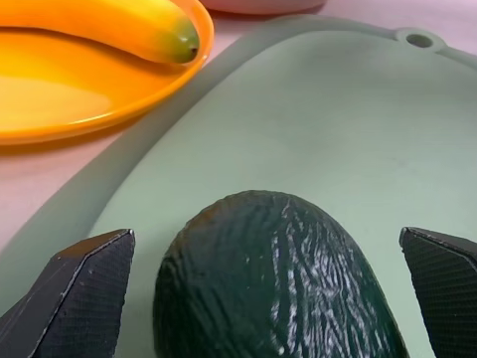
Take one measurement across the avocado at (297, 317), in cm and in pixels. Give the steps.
True span ≈ 5.6 cm
Endpoints: (152, 317), (393, 317)
Span in pixels = 393 - 152 = 241 px
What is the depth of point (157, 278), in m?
0.10
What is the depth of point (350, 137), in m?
0.18
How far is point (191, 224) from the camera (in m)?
0.10
